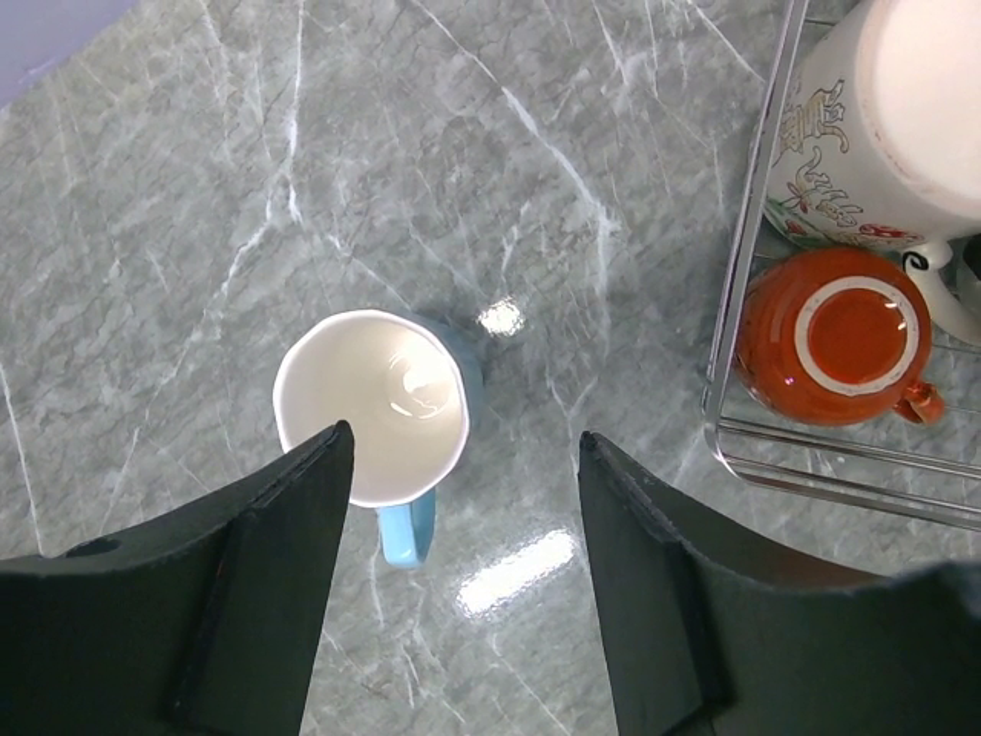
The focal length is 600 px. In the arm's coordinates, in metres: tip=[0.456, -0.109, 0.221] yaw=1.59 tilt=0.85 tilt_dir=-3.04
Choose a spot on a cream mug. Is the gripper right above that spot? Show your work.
Cream mug: pixel (905, 108)
Going straight down, the gripper lands at: (512, 388)
Offset right in the image: about 0.136 m
Offset up in the image: about 0.105 m
Image right, in the arm's axes = (cos(yaw), sin(yaw)) = (cos(1.59), sin(1.59)) = (-0.019, 1.000)
Image up, in the arm's axes = (-sin(yaw), cos(yaw)) = (-1.000, -0.019)
Move = offset right * image right + offset up * image up = 0.136 * (-0.019, 1.000) + 0.105 * (-1.000, -0.019) = (-0.108, 0.134) m
Goal = tip + move = (0.456, -0.109) + (-0.108, 0.134) = (0.348, 0.025) m
Length of the move = sqrt((-0.108)^2 + 0.134^2) = 0.172 m
Lined up (within 0.02 m)? 0.172 >= 0.02, so no
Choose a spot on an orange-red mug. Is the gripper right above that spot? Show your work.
Orange-red mug: pixel (836, 339)
Going straight down, the gripper lands at: (512, 388)
Offset right in the image: about 0.142 m
Offset up in the image: about 0.029 m
Image right, in the arm's axes = (cos(yaw), sin(yaw)) = (cos(1.59), sin(1.59)) = (-0.019, 1.000)
Image up, in the arm's axes = (-sin(yaw), cos(yaw)) = (-1.000, -0.019)
Move = offset right * image right + offset up * image up = 0.142 * (-0.019, 1.000) + 0.029 * (-1.000, -0.019) = (-0.032, 0.141) m
Goal = tip + move = (0.456, -0.109) + (-0.032, 0.141) = (0.424, 0.032) m
Length of the move = sqrt((-0.032)^2 + 0.141^2) = 0.145 m
Lined up (within 0.02 m)? 0.145 >= 0.02, so no
